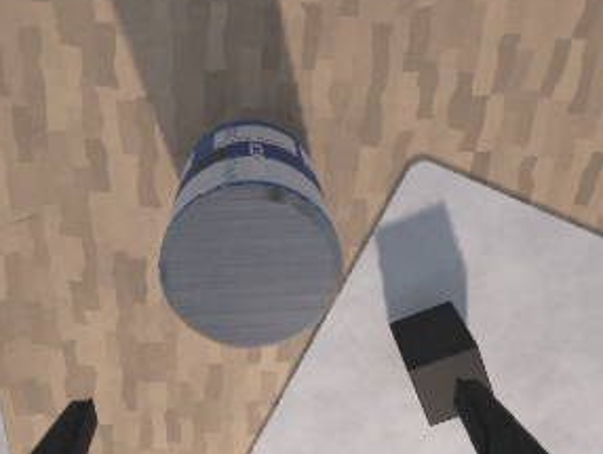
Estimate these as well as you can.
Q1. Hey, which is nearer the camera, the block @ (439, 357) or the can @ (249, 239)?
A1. The can

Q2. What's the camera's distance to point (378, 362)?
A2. 39 centimeters

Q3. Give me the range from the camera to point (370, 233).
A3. 35 centimeters

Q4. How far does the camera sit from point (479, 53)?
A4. 32 centimeters

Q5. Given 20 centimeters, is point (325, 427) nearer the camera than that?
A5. Nope

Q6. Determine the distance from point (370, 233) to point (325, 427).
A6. 15 centimeters

